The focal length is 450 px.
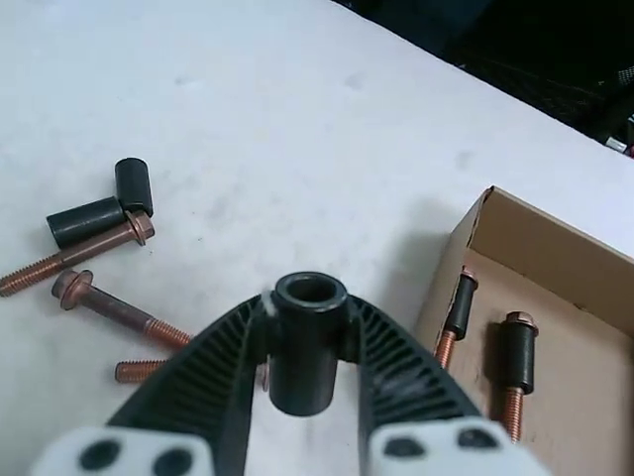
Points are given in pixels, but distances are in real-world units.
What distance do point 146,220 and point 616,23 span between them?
0.547m

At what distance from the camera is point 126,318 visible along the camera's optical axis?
209mm

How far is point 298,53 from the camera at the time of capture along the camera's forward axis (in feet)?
1.254

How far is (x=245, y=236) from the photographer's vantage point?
0.262 metres

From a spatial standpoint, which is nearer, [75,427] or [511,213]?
[75,427]

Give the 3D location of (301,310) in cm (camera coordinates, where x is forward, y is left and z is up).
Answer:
(11.4, 0.6, -1.8)

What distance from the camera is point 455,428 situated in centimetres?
7.9

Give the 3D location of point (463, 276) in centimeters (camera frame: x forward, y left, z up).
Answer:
(25.2, -7.7, -2.1)

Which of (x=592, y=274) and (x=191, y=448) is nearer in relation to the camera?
(x=191, y=448)

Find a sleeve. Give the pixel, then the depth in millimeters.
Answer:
[306, 342], 118 millimeters

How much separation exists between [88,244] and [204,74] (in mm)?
173

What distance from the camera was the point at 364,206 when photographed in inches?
11.70

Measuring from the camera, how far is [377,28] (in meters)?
0.438

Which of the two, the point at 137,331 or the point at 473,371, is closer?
the point at 137,331

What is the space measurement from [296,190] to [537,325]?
0.170m

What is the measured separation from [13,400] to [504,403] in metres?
0.229

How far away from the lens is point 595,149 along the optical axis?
0.400 metres

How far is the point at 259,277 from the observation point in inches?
9.77
